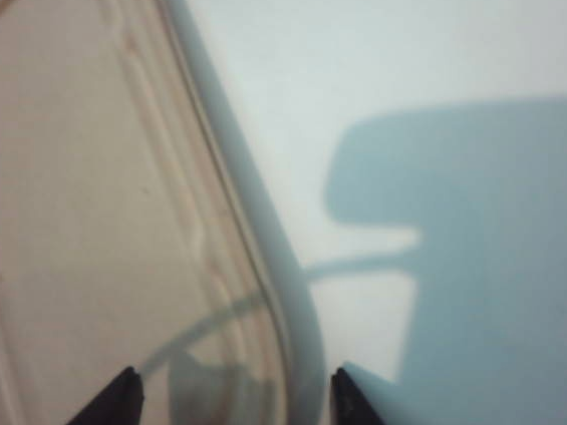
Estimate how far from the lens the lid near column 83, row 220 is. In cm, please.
It's roughly 14.9 centimetres from the lens.
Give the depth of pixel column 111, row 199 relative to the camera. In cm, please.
Estimated at 14.4 centimetres.
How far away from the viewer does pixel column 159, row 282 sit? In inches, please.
Pixel column 159, row 282 sits about 5.3 inches away.
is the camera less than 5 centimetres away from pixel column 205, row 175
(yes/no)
no
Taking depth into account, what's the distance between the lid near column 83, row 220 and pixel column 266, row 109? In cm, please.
I'd say 7.4 centimetres.
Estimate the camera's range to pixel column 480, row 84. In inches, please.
Around 3.8 inches.
